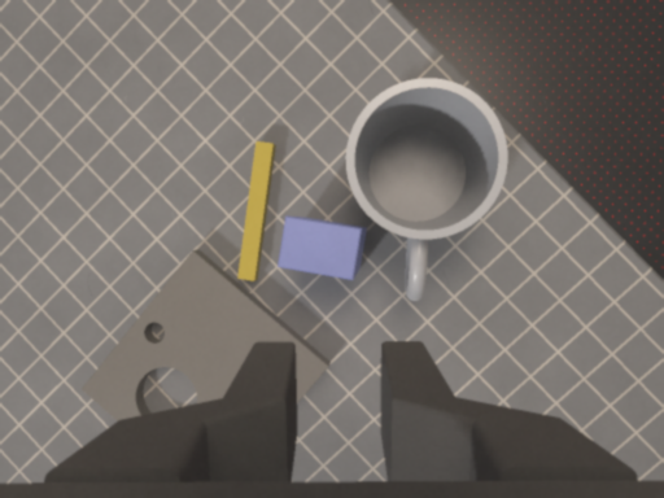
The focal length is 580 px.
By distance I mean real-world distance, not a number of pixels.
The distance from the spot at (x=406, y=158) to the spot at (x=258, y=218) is 10.9 cm.
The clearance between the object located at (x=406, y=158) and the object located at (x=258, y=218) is 6.3 cm.
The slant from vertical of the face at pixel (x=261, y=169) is 89 deg.
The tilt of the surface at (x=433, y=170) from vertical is 90 deg.
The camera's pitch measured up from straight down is 6 deg.
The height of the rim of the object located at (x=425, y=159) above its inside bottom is 8.7 cm.
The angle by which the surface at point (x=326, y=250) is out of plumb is 90 deg.
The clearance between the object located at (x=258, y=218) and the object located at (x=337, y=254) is 2.7 cm.
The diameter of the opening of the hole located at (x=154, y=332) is 1.5 cm.
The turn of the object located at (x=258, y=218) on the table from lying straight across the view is 82 deg.
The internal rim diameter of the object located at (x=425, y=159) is 7.5 cm.
